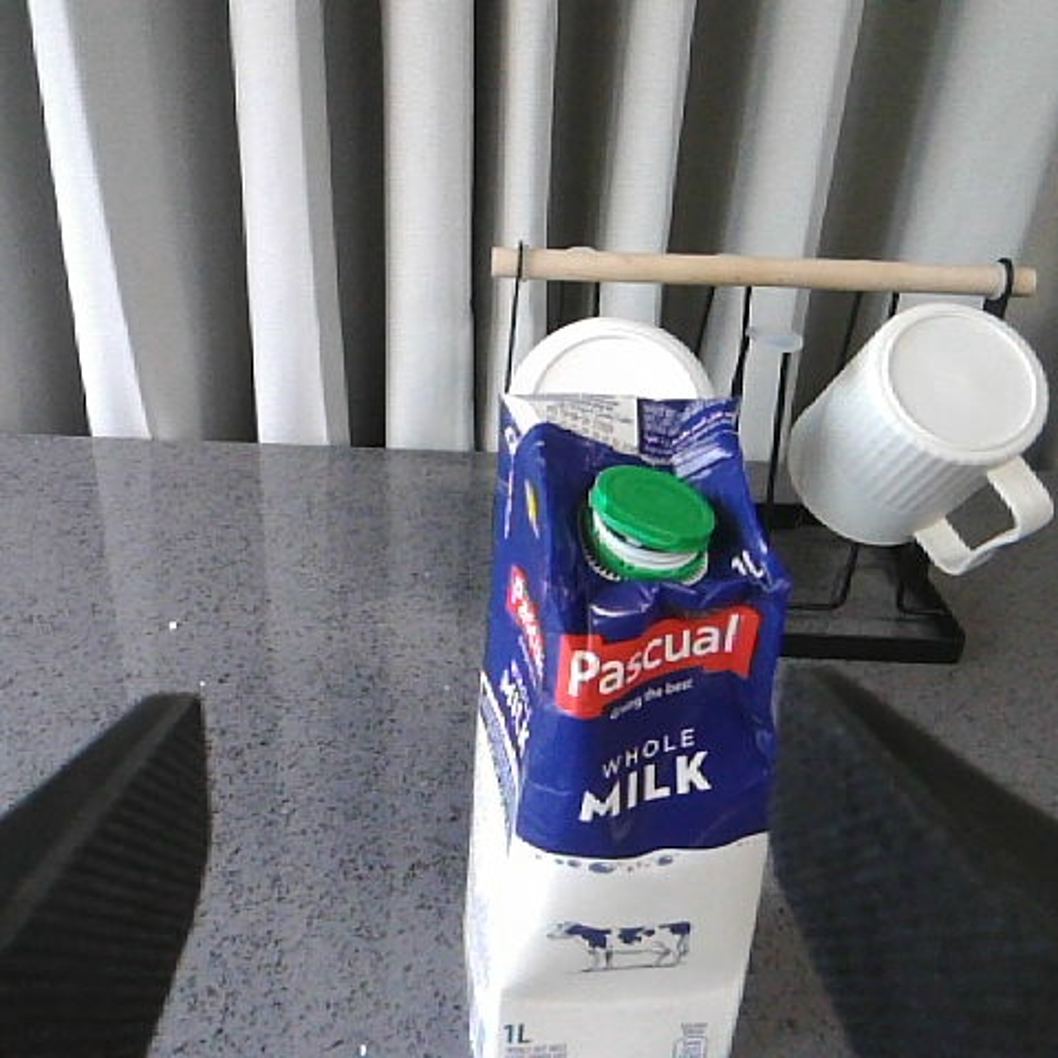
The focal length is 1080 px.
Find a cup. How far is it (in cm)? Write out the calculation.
Position in the image: (935, 408)
Edges: (858, 540), (1030, 351)
Apparent size = sqrt((1030 - 858)^2 + (540 - 351)^2) = 256 px
Real size ≈ 11.2 cm
Depth = focal length * real size / apparent size = 1080 * 11.2 / 256 = 47.2 cm
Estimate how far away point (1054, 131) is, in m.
0.601
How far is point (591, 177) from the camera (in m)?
0.631
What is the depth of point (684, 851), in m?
0.268
